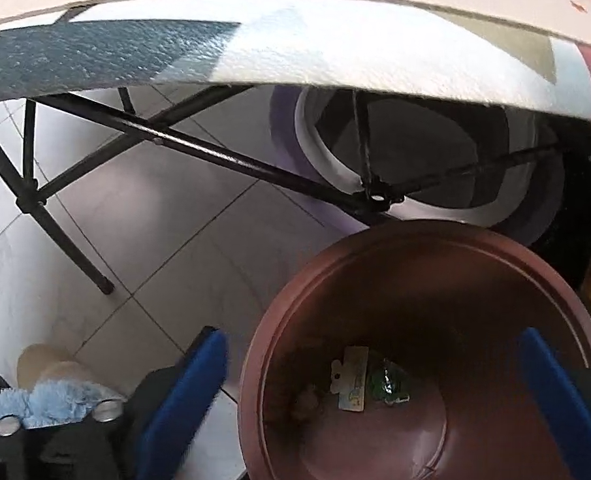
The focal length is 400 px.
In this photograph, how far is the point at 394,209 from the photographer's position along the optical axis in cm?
42.5

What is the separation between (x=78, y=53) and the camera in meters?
0.124

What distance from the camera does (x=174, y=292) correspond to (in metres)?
0.595

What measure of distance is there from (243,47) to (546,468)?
351 millimetres

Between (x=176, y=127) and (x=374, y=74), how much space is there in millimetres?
687

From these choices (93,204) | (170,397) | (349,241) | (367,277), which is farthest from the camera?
(93,204)

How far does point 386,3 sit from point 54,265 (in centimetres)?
66.1

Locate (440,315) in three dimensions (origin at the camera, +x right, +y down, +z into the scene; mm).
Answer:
(135, 73, 359)

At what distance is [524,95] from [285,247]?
52.2 cm

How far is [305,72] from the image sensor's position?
12.6 cm

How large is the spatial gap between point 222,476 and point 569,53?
57.2 centimetres

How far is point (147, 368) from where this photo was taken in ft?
1.769

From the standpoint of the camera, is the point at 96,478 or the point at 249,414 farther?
the point at 249,414

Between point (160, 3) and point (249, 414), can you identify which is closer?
point (160, 3)

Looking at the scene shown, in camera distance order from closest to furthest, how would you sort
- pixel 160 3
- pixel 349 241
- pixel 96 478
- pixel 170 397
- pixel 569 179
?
pixel 96 478 < pixel 170 397 < pixel 160 3 < pixel 349 241 < pixel 569 179

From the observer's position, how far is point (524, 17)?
0.143 m

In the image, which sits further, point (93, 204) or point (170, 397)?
point (93, 204)

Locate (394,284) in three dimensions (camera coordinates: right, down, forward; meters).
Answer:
(0.081, 0.037, 0.323)

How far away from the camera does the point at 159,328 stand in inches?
22.35

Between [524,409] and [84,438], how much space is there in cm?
36.8

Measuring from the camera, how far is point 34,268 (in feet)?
1.948

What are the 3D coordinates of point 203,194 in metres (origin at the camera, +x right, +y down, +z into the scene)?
(-0.159, -0.075, 0.675)

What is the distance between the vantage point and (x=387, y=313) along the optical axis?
1.243 feet
